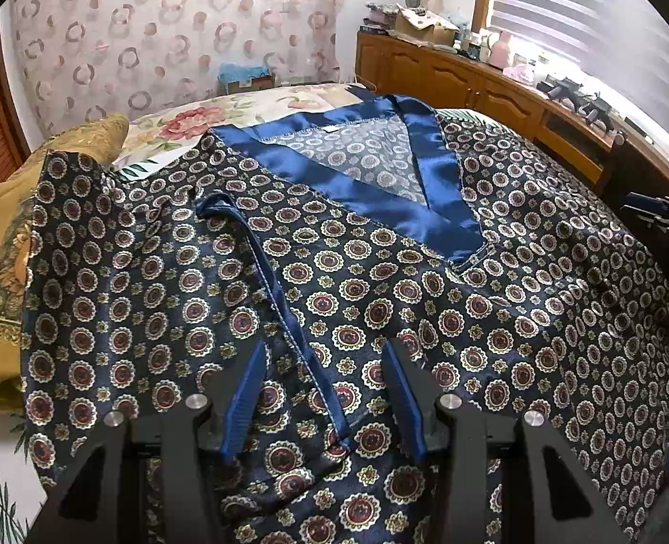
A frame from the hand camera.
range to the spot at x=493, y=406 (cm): 11.7
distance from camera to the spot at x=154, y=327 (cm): 13.2
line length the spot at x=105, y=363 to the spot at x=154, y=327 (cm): 3.6
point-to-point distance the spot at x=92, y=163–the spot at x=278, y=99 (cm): 114.8
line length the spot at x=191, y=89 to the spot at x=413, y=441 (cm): 209.7
